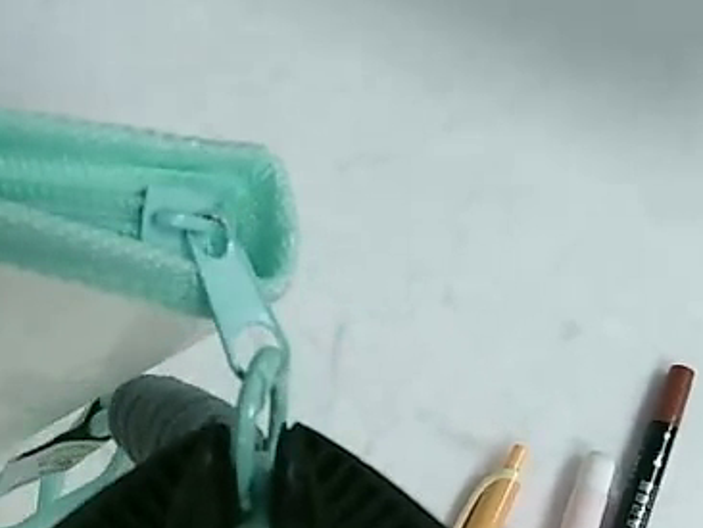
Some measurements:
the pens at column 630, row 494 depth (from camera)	31.0 cm.
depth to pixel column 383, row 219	32.9 cm.
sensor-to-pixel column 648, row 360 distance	33.5 cm.
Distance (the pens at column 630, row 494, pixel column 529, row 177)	12.5 cm.
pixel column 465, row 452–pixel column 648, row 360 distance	8.2 cm.
